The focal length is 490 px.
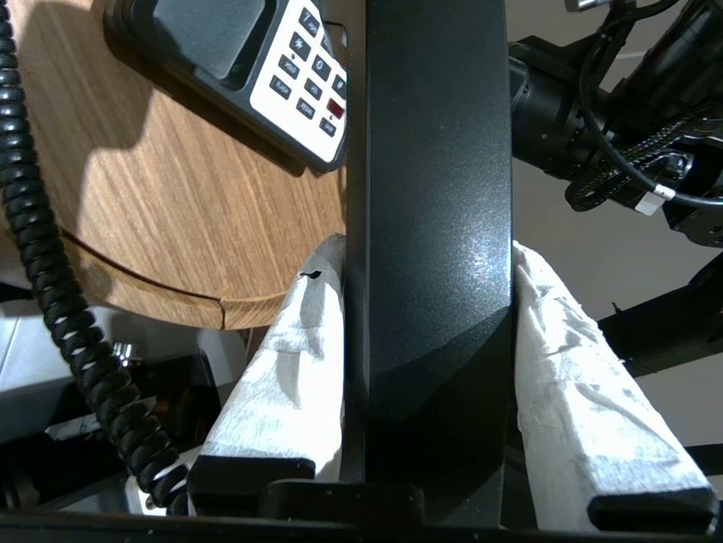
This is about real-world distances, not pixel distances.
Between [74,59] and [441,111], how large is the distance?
0.656ft

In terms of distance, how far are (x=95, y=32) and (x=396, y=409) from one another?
0.226 meters

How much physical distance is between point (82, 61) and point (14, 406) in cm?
42.2

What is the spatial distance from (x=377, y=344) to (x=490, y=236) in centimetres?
3.0

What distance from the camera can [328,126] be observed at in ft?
1.012

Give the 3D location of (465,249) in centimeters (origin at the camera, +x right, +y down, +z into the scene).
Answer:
(2.0, -0.4, 9.3)

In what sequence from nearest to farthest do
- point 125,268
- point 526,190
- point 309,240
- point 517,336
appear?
point 517,336
point 125,268
point 309,240
point 526,190

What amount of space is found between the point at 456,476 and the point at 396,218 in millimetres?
51

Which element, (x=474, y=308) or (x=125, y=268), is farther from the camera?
(x=125, y=268)

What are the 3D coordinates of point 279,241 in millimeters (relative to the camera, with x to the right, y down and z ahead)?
(-55, -20, 334)

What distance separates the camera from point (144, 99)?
0.814ft

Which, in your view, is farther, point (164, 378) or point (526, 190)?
point (526, 190)

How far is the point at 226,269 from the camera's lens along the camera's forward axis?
0.301 m

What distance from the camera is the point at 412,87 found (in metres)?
0.094

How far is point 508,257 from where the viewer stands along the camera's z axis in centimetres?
9.3

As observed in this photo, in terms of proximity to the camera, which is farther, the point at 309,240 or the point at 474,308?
the point at 309,240

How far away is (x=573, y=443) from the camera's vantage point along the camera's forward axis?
6.4 cm

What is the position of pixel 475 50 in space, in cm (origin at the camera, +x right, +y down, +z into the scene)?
(2.2, -4.3, 9.5)

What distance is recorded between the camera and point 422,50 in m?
0.094

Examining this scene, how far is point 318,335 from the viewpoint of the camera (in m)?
0.081

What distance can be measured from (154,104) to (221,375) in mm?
558

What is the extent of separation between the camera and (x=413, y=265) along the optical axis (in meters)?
0.092

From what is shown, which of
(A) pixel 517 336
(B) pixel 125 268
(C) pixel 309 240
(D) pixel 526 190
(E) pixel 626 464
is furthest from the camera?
(D) pixel 526 190
